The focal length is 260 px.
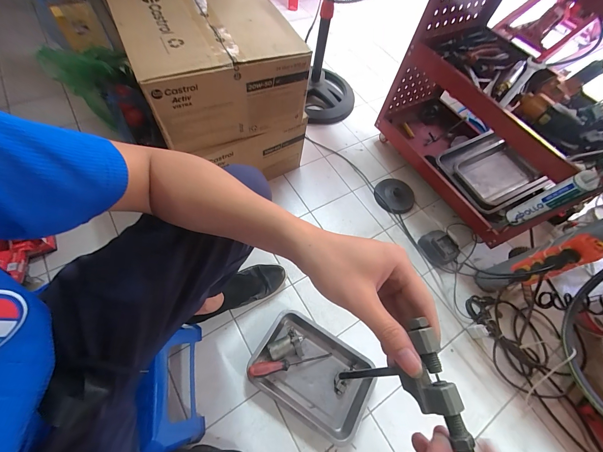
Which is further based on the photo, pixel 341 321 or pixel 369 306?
pixel 341 321

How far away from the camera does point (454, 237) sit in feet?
3.139

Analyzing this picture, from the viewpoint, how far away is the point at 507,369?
29.90 inches

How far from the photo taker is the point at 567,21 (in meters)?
1.508

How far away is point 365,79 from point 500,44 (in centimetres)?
63.3

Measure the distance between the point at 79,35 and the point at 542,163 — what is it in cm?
166.2

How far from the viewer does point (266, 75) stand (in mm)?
620

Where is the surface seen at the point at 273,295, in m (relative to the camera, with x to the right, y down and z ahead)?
(-0.086, 0.217, 0.816)

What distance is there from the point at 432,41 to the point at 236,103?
0.662 meters

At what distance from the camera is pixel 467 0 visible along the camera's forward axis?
2.558ft

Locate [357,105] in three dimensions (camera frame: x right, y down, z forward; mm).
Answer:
(263, -566, 1236)

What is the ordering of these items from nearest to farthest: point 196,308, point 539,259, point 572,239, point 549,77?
point 196,308 → point 572,239 → point 539,259 → point 549,77

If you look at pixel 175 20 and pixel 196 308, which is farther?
pixel 175 20

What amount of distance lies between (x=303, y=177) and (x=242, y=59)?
0.518 metres

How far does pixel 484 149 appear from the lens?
99.2cm

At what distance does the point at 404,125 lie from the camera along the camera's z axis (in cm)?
104.0

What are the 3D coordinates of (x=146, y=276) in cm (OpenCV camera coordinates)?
(-20.4, 6.6, 34.7)

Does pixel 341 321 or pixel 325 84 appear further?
pixel 325 84

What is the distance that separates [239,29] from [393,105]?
2.141 feet

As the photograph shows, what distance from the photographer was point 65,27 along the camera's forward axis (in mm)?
875

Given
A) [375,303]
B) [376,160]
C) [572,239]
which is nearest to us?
[375,303]

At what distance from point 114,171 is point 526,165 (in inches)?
48.55

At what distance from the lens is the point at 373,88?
1311 millimetres
